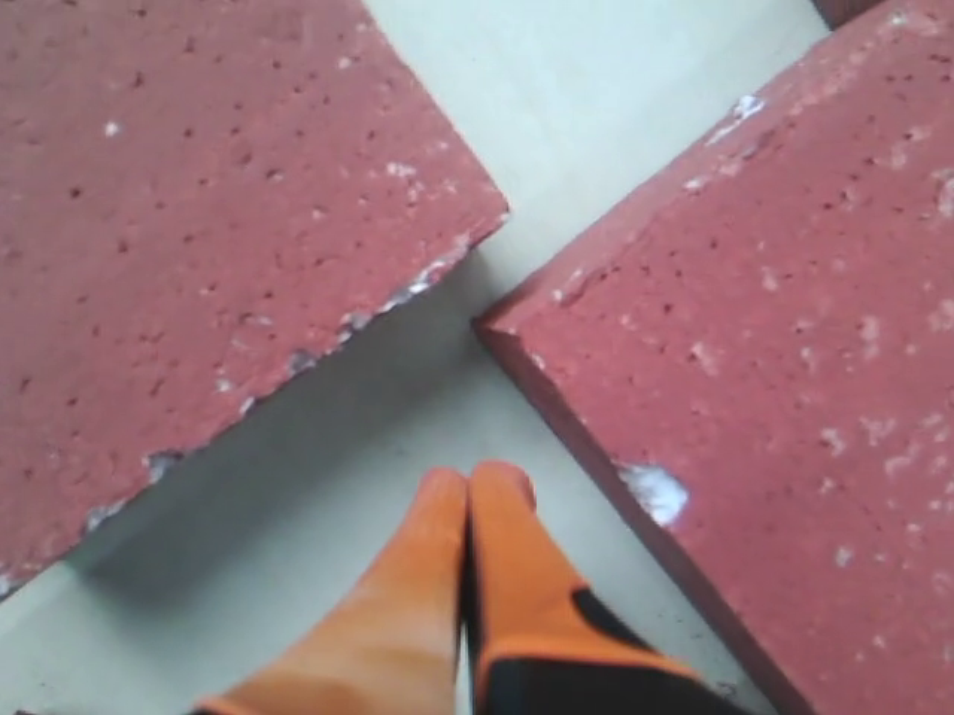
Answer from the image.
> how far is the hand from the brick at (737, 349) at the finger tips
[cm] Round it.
The brick at (737, 349) is 6 cm away.
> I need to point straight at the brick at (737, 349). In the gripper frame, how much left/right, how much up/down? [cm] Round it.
You'd move 5 cm to the right and 2 cm up.
